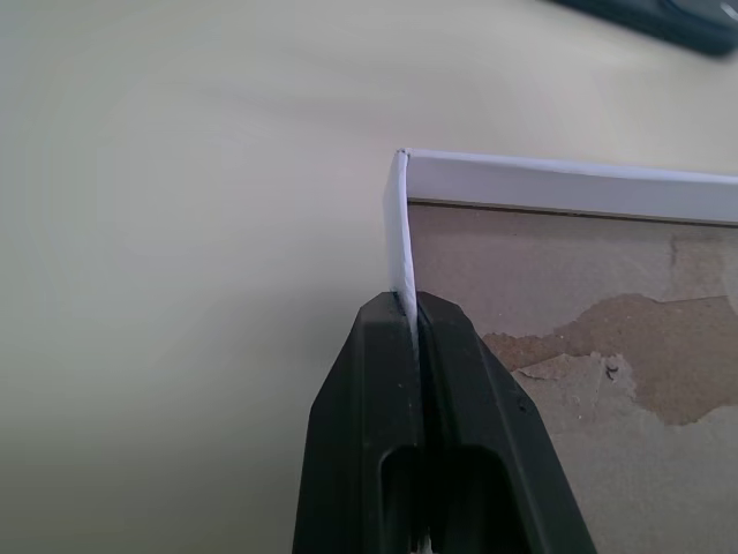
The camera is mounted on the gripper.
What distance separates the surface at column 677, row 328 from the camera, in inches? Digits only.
4.7
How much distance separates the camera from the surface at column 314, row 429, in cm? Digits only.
6.3
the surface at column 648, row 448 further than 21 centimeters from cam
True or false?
false
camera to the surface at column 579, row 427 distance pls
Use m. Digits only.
0.104
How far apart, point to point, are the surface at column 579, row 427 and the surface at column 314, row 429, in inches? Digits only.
2.8
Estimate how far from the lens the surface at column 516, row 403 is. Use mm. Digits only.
64
